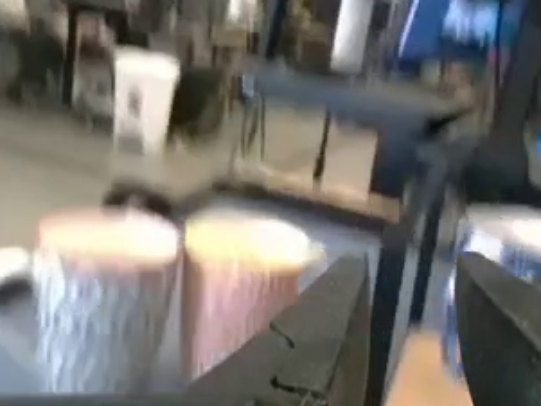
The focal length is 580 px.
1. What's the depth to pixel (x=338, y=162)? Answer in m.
3.53 meters
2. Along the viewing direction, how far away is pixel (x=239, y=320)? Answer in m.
0.38 meters
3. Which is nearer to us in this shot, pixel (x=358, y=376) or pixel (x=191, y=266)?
pixel (x=358, y=376)
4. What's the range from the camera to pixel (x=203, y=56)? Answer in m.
4.45 meters
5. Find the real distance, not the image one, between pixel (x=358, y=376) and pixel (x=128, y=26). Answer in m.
4.59 meters
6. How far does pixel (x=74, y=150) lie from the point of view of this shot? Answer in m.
3.83 meters
